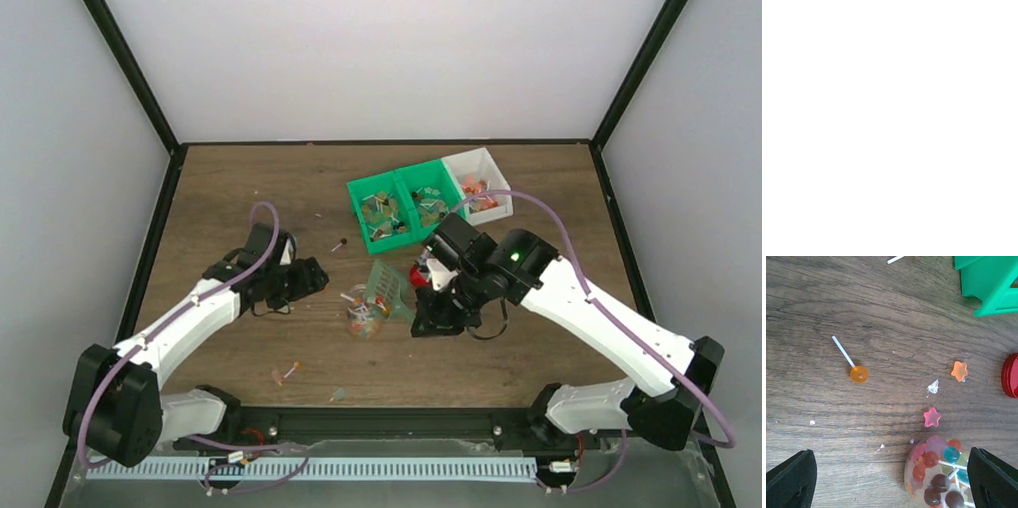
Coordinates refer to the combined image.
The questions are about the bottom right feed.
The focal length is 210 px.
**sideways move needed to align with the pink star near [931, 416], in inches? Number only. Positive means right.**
1.6

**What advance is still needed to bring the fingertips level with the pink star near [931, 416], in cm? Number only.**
11.3

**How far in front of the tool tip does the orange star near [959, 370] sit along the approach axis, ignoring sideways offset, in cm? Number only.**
14.6

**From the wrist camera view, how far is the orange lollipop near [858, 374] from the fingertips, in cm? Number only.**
9.4

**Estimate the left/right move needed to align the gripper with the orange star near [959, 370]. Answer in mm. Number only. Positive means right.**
75

